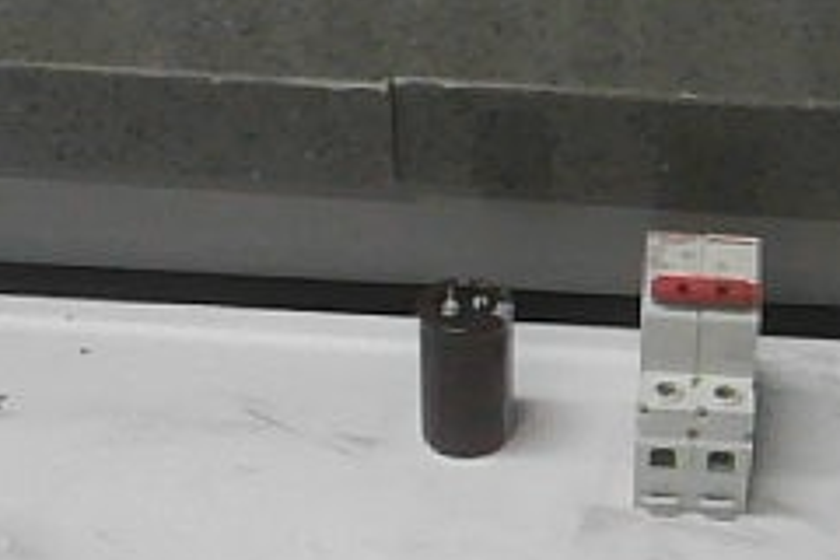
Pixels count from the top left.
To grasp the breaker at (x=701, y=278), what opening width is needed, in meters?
0.034 m

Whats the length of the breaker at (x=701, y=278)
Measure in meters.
0.084 m

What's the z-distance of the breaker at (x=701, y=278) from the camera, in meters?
0.511 m

